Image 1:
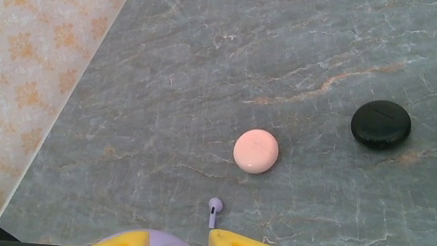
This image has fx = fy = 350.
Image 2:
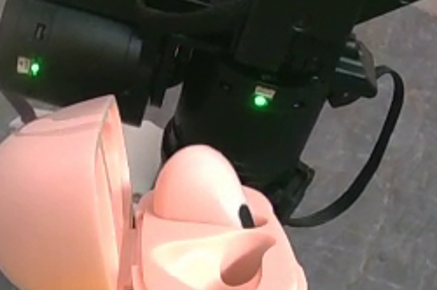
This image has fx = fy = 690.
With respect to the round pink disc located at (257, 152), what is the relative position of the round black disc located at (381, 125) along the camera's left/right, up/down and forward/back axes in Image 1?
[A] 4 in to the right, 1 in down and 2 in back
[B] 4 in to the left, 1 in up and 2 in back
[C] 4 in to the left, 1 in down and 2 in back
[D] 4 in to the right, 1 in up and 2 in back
[D]

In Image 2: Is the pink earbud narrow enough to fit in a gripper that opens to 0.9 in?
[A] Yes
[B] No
[A]

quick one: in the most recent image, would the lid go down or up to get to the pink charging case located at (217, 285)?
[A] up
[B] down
[B]

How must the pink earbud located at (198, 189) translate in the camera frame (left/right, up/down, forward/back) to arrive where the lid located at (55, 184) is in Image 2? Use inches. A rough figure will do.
1 in to the left, 0 in up and 1 in back

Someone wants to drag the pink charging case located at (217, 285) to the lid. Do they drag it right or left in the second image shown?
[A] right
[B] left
[B]

